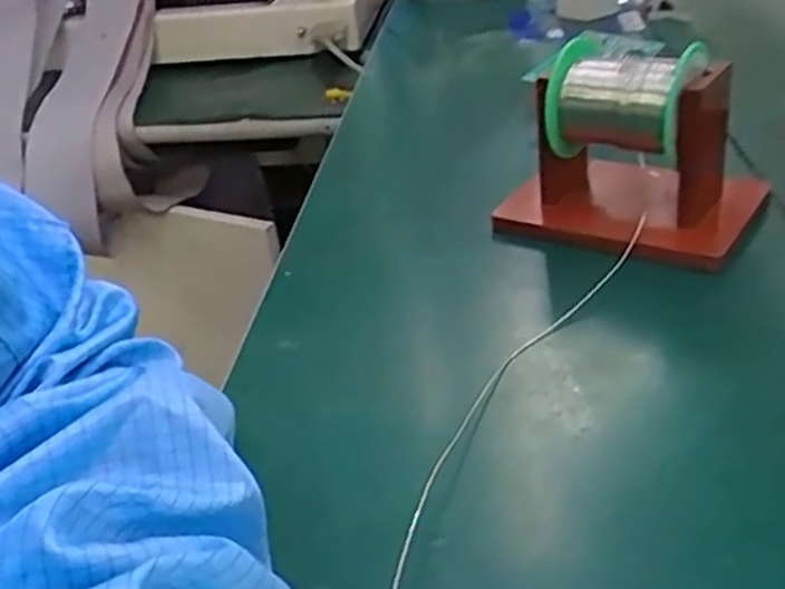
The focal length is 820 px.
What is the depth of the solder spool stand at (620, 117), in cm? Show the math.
Opposite edges: (495, 208), (763, 208)
Real size ≈ 15.6 cm
Size in the image = 763 - 495 = 268 px
Distance = focal length * real size / size in the image = 820 * 15.6 / 268 = 47.7 cm
